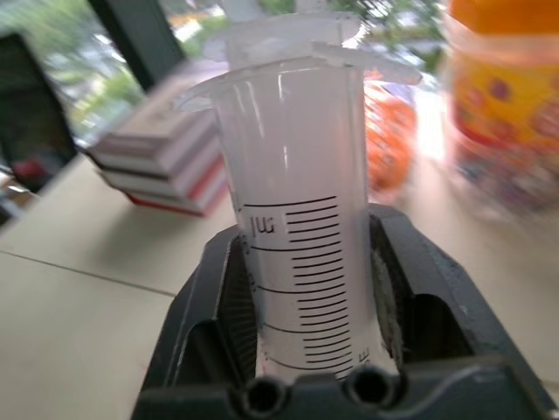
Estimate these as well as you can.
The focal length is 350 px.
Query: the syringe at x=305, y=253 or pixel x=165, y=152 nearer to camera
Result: The nearer one is the syringe at x=305, y=253.
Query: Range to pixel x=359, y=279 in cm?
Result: Looks like 8 centimeters.
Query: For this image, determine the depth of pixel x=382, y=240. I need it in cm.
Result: I'd say 8 centimeters.
